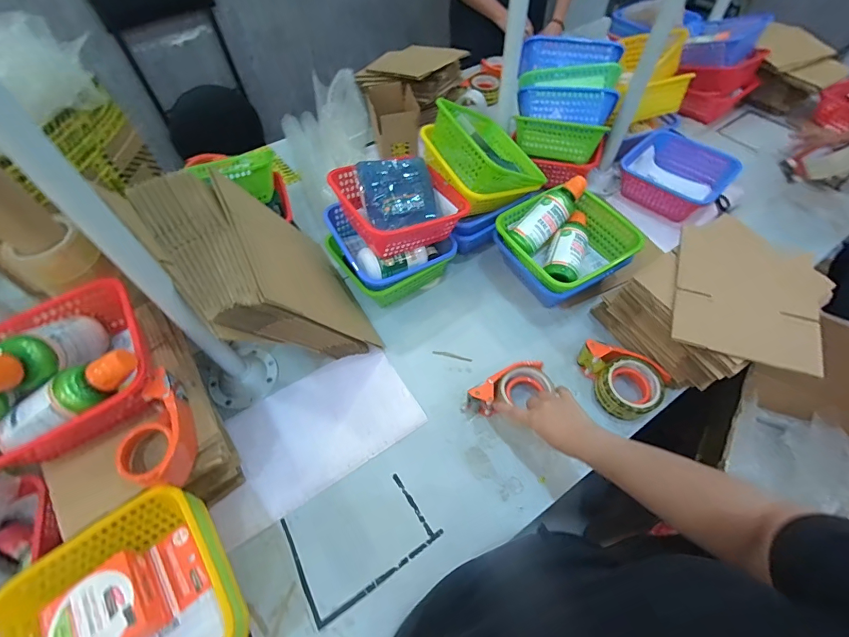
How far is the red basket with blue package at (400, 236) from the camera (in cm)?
79.7
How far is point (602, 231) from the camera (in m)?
0.76
